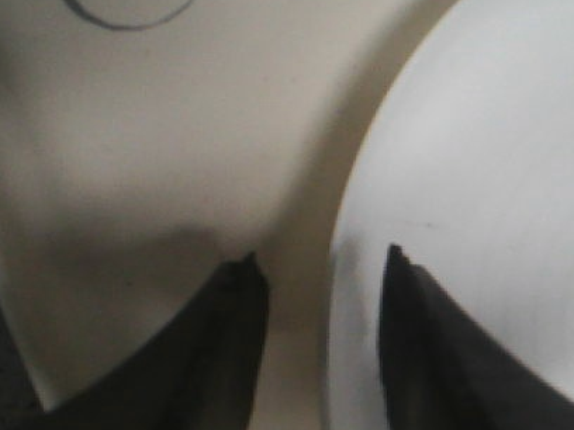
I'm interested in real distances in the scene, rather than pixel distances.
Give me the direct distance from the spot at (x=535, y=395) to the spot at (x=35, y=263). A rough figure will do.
roughly 87 millimeters
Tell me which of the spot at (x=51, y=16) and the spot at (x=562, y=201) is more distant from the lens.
The spot at (x=562, y=201) is deeper.
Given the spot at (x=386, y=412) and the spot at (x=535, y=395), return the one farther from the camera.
Looks like the spot at (x=386, y=412).
